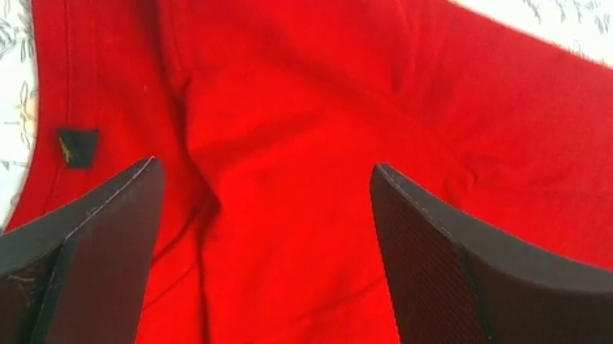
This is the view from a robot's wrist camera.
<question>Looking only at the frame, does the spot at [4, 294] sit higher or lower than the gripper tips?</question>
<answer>lower</answer>
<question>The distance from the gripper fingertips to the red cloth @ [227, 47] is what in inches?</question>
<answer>3.1 inches</answer>
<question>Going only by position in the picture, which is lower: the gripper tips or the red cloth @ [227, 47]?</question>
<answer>the gripper tips</answer>
